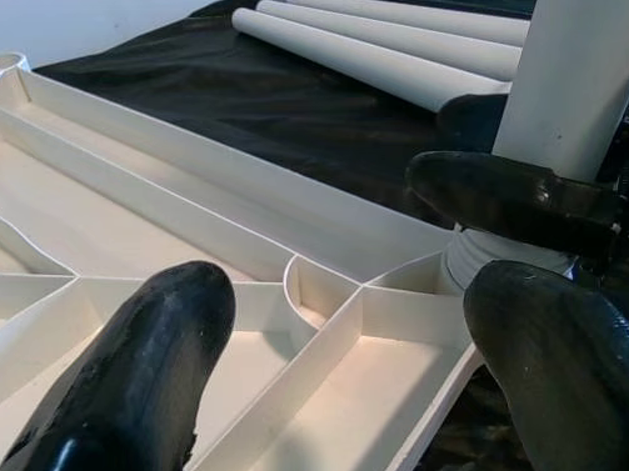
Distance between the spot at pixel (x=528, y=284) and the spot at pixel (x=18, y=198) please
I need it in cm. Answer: Approx. 35.6 cm.
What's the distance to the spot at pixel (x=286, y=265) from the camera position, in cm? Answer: Approx. 23.9 cm.
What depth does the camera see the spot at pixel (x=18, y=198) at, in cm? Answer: Approx. 34.5 cm.
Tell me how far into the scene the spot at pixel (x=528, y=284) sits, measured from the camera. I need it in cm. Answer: Approx. 8.5 cm.
